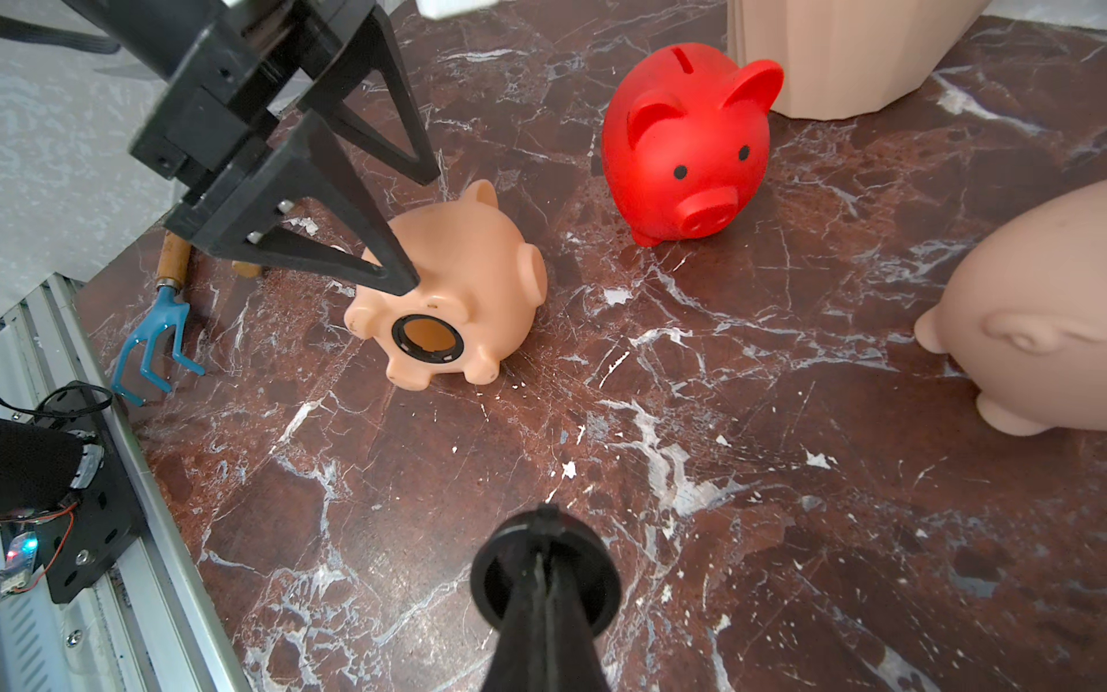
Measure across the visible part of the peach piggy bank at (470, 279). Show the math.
True span ≈ 10.7 cm
Edge pixels: (379, 345), (525, 241)
Apparent span = √((525 - 379)² + (345 - 241)²) = 179 px
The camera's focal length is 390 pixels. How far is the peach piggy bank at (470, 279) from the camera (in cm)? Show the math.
Depth = focal length × true span / apparent span = 390 × 10.7 / 179 = 23.3 cm
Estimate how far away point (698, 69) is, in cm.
22.6
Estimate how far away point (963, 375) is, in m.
0.223
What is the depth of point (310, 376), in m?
0.331
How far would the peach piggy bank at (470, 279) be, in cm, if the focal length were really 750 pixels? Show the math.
Depth = focal length × true span / apparent span = 750 × 10.7 / 179 = 44.8 cm
